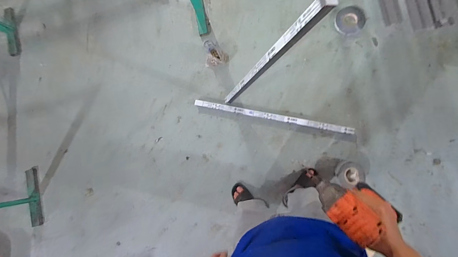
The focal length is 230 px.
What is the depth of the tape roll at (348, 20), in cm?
148.1
